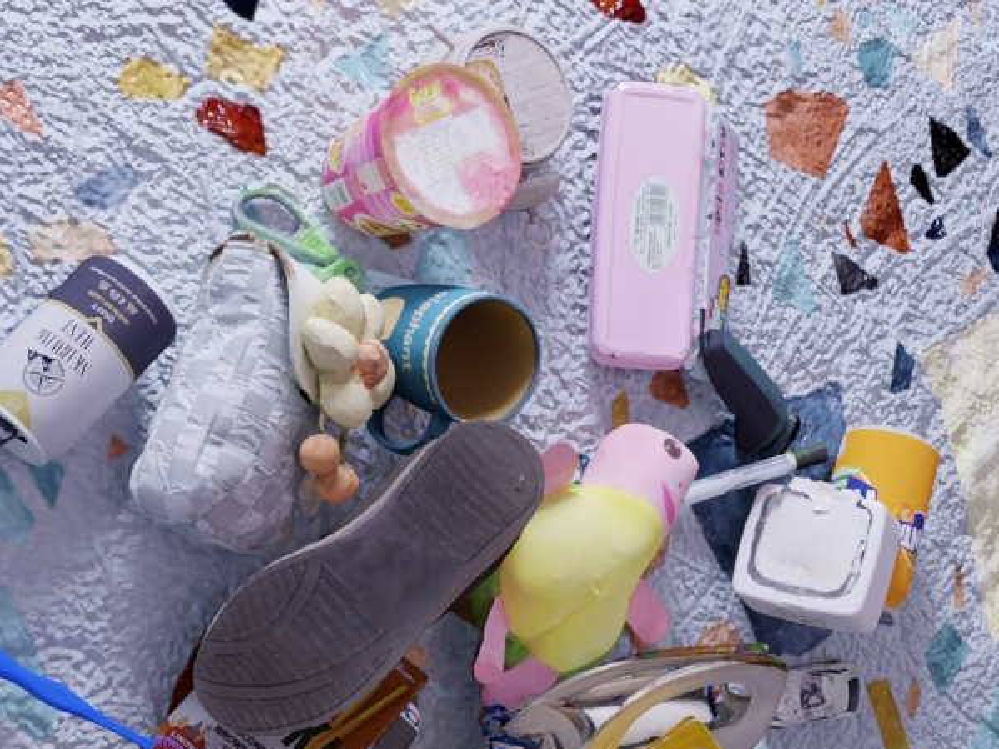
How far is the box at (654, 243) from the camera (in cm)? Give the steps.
Endpoints: (671, 85), (657, 371)
True span: about 20.6 cm
Span in pixels = sqrt((671 - 657)^2 + (371 - 85)^2) = 286 px
Focal length: about 1530 px
Distance from the camera = focal length * true span / span in pixels = 1530 * 20.6 / 286 = 110.2 cm
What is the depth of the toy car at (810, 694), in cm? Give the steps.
Endpoints: (776, 710), (860, 697)
True span: about 6.7 cm
Span in pixels = sqrt((860 - 776)^2 + (710 - 697)^2) = 85 px
Distance from the camera = focal length * true span / span in pixels = 1530 * 6.7 / 85 = 120.6 cm
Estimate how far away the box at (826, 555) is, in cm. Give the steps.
Endpoints: (741, 536), (894, 571)
True span: about 11.6 cm
Span in pixels = sqrt((894 - 741)^2 + (571 - 536)^2) = 157 px
Distance from the camera = focal length * true span / span in pixels = 1530 * 11.6 / 157 = 113.0 cm
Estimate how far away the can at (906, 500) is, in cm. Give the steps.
Endpoints: (926, 441), (885, 614)
True span: about 14.0 cm
Span in pixels = sqrt((926 - 885)^2 + (614 - 441)^2) = 178 px
Distance from the camera = focal length * true span / span in pixels = 1530 * 14.0 / 178 = 120.3 cm
